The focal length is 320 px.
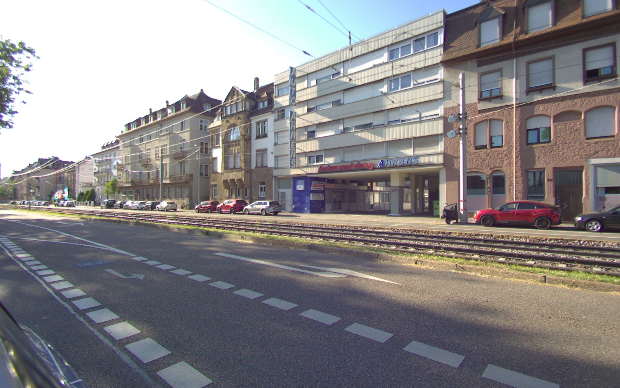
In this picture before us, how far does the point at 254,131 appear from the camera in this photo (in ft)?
134

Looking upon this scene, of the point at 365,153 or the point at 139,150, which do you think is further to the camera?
the point at 139,150

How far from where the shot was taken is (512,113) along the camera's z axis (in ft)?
72.5

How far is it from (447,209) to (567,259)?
13.6 m

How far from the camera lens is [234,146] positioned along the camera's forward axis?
4216cm

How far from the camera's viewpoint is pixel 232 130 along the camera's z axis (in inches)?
1691

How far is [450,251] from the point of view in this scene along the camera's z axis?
384 inches

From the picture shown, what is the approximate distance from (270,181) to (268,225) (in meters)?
18.9

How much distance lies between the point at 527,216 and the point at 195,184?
1821 inches

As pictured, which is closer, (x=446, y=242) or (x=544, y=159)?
(x=446, y=242)

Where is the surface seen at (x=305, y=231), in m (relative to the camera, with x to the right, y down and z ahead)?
(0.00, 1.84, 15.98)

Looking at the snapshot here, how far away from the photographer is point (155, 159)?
60.8 metres

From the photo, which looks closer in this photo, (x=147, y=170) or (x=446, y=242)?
(x=446, y=242)

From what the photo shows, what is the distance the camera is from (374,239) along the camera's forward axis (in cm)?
1248

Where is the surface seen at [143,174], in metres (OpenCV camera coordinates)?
(-32.07, -3.60, 63.87)

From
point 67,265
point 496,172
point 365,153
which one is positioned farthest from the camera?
point 365,153

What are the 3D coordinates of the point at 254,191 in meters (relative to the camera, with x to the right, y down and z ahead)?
(-6.35, -0.21, 40.62)

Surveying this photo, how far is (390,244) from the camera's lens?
11.1 m

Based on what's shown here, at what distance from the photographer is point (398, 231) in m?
15.0

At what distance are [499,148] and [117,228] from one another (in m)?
24.1

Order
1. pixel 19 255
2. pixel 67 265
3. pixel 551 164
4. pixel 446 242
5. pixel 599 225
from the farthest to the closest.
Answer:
pixel 551 164 > pixel 599 225 > pixel 446 242 > pixel 19 255 > pixel 67 265

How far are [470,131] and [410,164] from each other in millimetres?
4956

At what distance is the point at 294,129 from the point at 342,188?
29.5 ft
